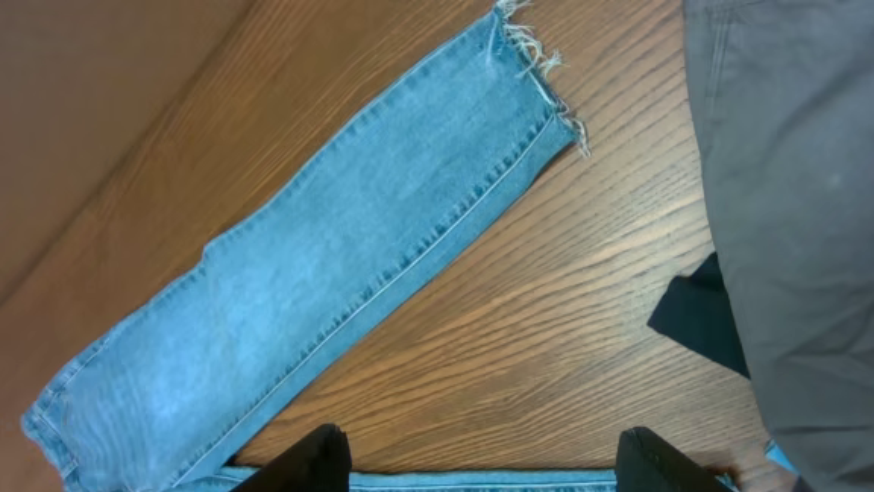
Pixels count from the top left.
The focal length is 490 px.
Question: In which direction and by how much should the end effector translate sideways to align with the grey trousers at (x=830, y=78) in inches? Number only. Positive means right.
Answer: 7.5

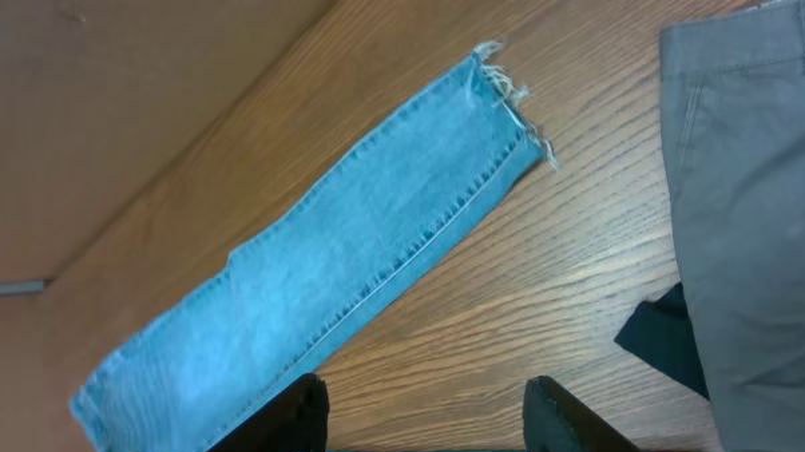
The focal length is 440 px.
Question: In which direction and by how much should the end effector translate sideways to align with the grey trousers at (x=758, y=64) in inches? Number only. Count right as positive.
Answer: 8.6

